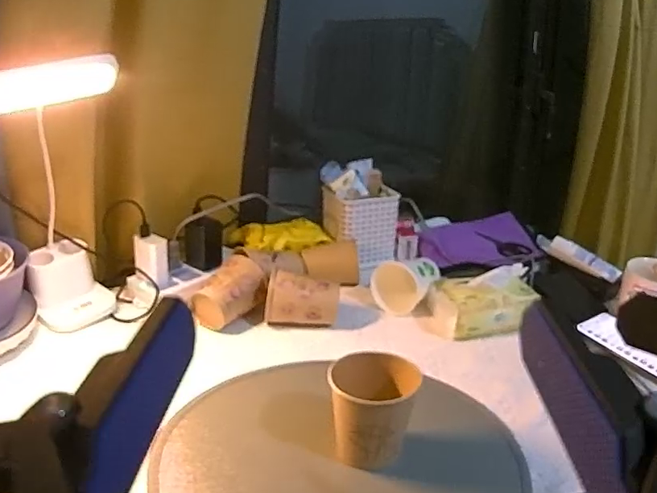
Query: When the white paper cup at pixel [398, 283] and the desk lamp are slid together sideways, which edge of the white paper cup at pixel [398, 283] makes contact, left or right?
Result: Left
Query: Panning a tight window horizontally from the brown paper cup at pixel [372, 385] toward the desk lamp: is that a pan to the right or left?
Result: Left
